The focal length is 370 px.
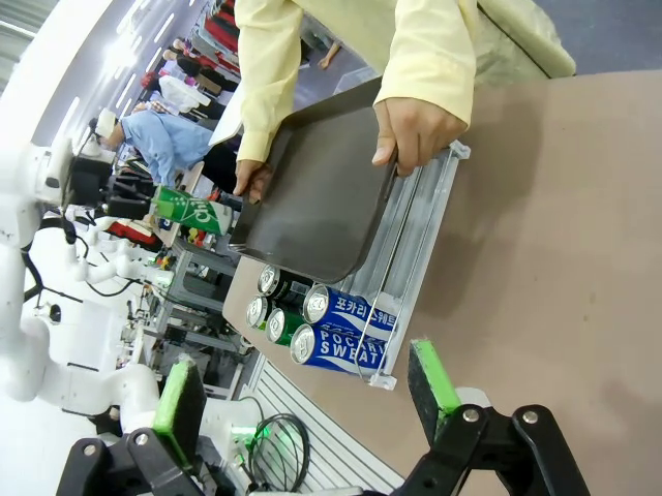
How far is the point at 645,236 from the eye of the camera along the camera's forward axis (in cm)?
29.6

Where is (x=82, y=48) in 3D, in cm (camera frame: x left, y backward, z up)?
(288.5, -319.1, 240.9)

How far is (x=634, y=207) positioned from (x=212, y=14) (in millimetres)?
4385

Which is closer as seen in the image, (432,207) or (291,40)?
(432,207)

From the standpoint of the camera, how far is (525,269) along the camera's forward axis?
0.409 metres

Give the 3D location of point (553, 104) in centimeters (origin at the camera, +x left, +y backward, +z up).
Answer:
(-31.1, -43.4, 21.2)

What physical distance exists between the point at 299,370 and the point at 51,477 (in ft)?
7.959

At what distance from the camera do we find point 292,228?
0.580m

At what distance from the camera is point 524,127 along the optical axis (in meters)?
0.467

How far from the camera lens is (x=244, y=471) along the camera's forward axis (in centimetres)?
89.2

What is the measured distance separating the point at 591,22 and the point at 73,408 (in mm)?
2543

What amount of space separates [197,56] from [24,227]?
4.396 m

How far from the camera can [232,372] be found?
9.624 ft

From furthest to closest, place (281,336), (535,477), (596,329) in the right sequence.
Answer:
(281,336)
(596,329)
(535,477)

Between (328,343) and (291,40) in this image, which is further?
(291,40)

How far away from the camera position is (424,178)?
1.950ft

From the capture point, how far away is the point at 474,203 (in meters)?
0.505

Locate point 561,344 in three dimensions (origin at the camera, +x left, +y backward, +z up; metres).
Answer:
(-0.246, -0.345, -0.095)

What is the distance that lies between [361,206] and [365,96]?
18.9 centimetres

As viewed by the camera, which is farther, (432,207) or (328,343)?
(432,207)

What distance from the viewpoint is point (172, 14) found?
3861mm

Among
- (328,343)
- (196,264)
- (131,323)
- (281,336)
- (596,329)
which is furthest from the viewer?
(196,264)

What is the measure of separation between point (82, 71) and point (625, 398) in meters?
5.010
